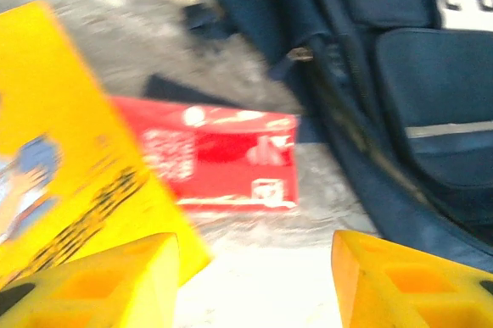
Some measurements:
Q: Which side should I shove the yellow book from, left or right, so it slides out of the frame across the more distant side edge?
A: left
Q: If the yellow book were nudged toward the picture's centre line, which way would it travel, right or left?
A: right
